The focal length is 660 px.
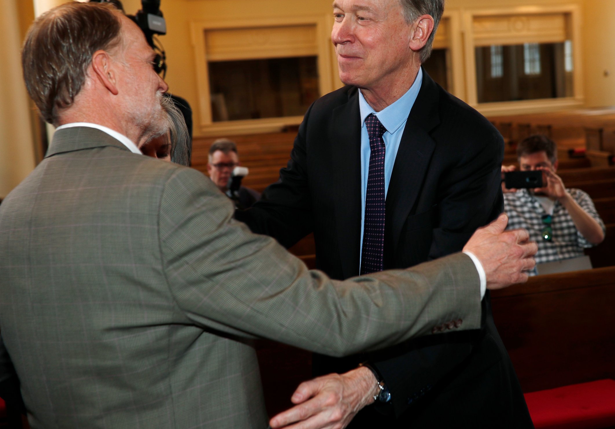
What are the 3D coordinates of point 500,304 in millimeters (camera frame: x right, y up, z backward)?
(755, -354, -2576)

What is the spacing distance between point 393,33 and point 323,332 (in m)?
0.78

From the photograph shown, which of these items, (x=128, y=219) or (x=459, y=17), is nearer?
(x=128, y=219)

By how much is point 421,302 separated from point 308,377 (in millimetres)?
1590

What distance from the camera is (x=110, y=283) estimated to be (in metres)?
1.03

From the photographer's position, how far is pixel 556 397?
256cm

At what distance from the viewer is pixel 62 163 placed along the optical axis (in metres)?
1.11

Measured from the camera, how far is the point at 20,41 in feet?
26.9

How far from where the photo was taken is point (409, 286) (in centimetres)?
112

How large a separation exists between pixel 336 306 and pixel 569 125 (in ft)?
32.8

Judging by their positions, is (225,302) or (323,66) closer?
(225,302)

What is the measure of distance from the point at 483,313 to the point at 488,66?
16.6 m

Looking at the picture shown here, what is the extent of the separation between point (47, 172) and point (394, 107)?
798mm

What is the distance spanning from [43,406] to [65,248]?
0.30 meters

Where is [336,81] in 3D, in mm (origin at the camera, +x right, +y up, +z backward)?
(723, 3282, -16313)

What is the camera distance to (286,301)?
1040 millimetres

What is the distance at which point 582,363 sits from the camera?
2680 mm

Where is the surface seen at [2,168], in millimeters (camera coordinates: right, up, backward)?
(-3337, 502, -7355)

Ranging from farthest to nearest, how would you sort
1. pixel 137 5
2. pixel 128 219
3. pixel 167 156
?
pixel 137 5
pixel 167 156
pixel 128 219

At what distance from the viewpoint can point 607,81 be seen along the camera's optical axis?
56.5ft

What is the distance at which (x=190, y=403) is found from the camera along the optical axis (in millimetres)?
1102

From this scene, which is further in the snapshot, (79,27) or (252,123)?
(252,123)

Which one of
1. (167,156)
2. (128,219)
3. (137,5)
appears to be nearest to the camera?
(128,219)
